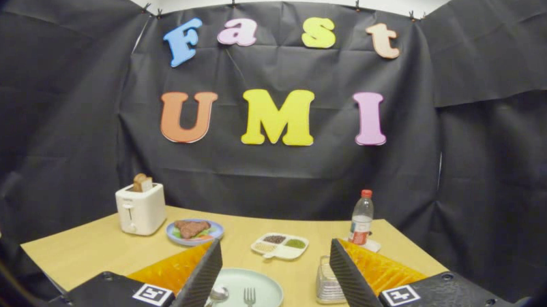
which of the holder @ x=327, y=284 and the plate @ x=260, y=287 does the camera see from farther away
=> The plate, by depth.
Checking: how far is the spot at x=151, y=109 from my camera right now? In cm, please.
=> Maybe 104.6 cm.
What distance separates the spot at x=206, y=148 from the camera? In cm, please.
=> The spot at x=206, y=148 sits about 106.1 cm away.
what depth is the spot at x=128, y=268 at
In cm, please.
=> Approximately 37.5 cm.
